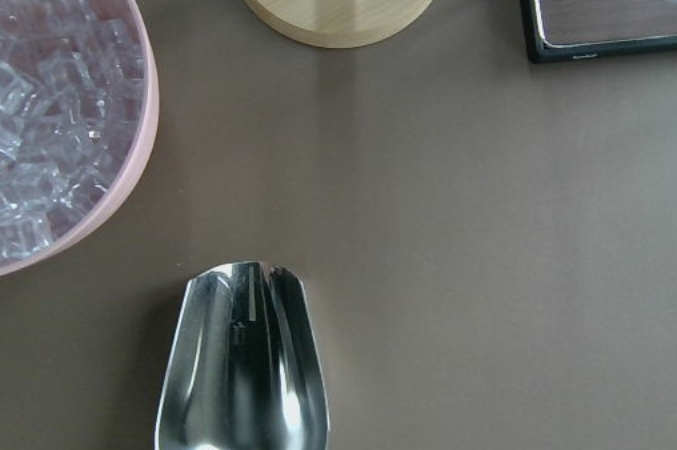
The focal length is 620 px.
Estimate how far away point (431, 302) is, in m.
0.40
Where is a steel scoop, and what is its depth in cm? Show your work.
Pixel: (241, 436)
Edge pixels: (165, 383), (326, 417)
Span in pixels = sqrt((326 - 165)^2 + (417 - 383)^2) = 165 px
True span: about 9.6 cm
Depth = focal length * true span / span in pixels = 620 * 9.6 / 165 = 36.1 cm
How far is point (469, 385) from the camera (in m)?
0.39
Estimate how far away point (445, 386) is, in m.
0.39
